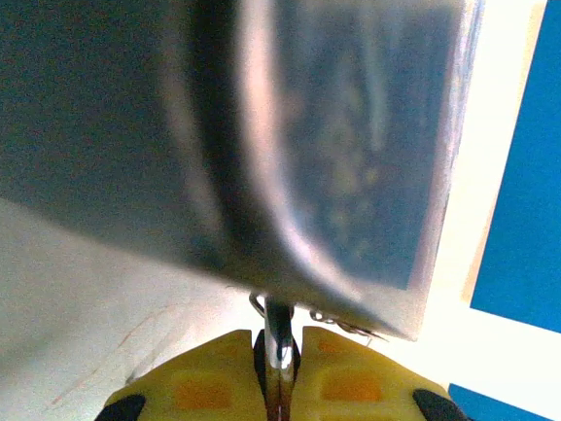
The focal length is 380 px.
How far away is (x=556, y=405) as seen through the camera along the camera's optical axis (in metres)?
0.532

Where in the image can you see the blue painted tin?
[350, 151]

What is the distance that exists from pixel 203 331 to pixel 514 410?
59.6 centimetres

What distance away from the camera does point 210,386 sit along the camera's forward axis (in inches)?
2.81

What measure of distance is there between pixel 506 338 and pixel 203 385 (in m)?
0.604

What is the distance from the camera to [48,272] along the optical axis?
8.9cm

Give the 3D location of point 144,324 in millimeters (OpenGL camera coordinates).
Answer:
(-44, -37, -123)

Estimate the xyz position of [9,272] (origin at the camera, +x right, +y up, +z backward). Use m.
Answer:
(-0.058, -0.013, -0.080)

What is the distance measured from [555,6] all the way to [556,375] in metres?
0.484

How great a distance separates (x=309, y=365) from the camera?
2.94 inches

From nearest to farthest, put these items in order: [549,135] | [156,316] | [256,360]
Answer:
1. [256,360]
2. [156,316]
3. [549,135]

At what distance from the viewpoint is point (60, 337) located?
0.096 metres

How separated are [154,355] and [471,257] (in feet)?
1.741

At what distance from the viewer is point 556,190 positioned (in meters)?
0.501

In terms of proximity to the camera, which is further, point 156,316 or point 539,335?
point 539,335

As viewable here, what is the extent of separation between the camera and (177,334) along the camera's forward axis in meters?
0.141

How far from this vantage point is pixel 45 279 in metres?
0.088

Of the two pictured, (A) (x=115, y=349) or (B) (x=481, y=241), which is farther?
(B) (x=481, y=241)
